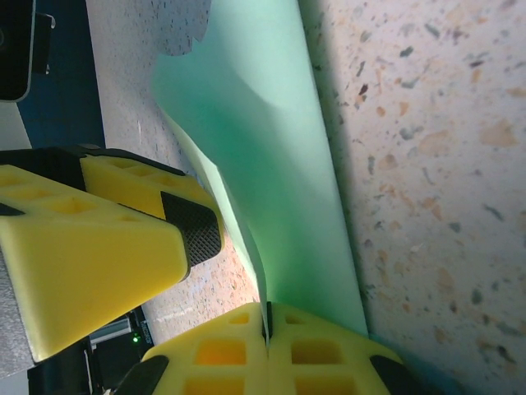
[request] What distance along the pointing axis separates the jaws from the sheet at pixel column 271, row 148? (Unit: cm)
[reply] 1.9
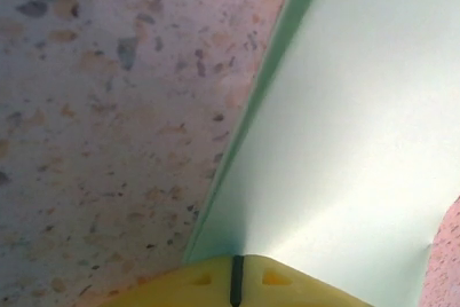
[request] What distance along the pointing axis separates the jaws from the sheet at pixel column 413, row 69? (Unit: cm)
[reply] 1.7
